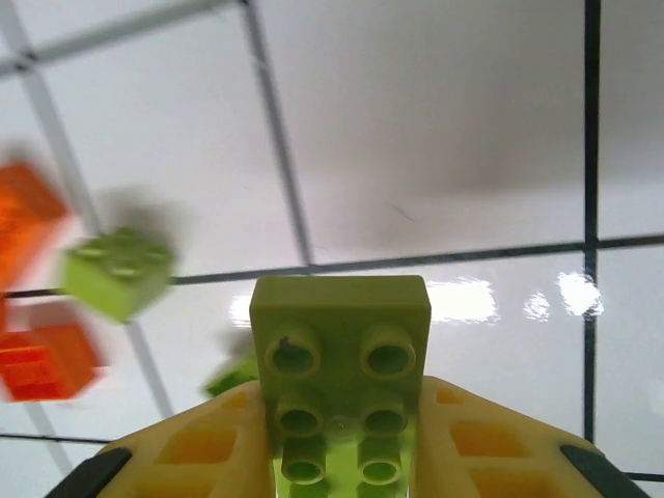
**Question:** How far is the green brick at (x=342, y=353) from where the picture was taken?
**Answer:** 73 millimeters

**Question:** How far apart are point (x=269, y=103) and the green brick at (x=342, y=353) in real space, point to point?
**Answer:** 104 millimeters

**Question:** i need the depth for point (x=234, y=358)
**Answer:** 193 millimeters

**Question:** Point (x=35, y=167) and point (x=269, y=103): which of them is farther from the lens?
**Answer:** point (x=35, y=167)

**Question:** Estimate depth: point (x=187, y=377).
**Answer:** 206 millimeters

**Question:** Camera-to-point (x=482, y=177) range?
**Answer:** 136 millimeters

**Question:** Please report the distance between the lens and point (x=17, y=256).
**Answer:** 179 millimeters

